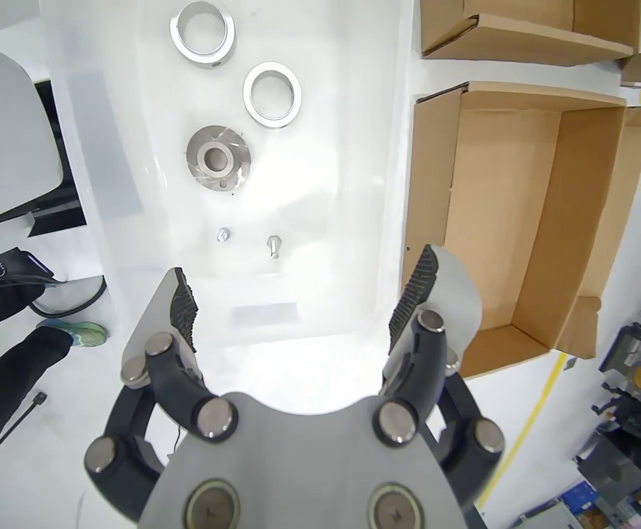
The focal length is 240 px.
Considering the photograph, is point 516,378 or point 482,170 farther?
point 516,378

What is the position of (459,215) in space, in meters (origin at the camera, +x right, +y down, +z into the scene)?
(0.185, -0.051, 0.281)

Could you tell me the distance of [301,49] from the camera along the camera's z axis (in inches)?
7.81

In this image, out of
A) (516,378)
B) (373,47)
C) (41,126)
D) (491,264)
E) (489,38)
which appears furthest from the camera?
(516,378)

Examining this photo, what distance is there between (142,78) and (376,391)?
47.8 centimetres

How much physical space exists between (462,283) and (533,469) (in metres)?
4.245

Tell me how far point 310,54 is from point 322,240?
173 mm

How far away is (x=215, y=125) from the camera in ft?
0.672

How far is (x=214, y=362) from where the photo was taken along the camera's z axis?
312mm

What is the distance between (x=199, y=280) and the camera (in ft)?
0.869

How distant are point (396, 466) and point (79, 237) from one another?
746 millimetres

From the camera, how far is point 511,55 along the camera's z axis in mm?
205

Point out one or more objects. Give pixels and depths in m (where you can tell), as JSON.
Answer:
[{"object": "hub", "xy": [217, 160], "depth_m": 0.205}, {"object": "small bolt", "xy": [273, 246], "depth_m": 0.249}, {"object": "small nut", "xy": [224, 235], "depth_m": 0.240}, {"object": "rings", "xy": [201, 32]}]

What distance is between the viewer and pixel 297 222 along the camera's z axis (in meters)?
0.257

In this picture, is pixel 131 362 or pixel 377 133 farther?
pixel 377 133

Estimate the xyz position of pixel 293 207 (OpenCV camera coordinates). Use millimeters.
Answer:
(-14, -52, 250)

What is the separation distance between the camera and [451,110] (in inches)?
7.09

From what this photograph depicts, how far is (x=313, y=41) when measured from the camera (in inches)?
7.77
